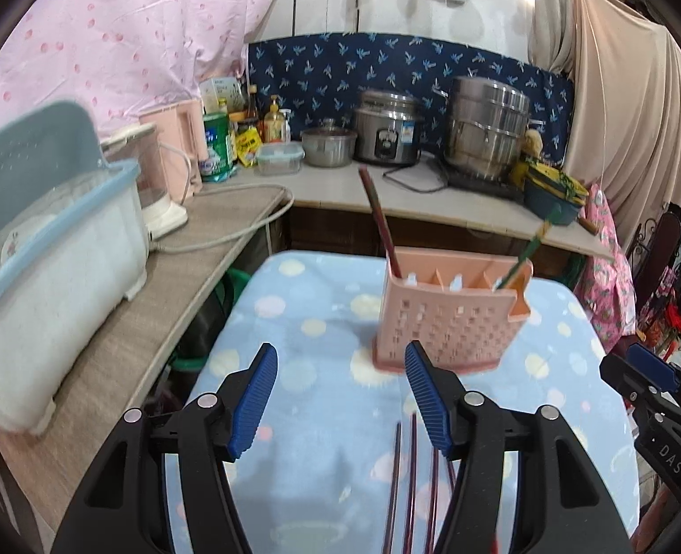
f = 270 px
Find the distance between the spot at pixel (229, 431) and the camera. 2.6 in.
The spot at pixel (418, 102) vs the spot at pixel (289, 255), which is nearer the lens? The spot at pixel (289, 255).
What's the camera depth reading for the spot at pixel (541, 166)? 28.1 in.
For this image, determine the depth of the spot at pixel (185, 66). 23.1 in.
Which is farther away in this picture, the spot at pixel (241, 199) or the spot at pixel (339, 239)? The spot at pixel (339, 239).
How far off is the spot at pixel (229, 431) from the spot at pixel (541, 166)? 42.5 in.
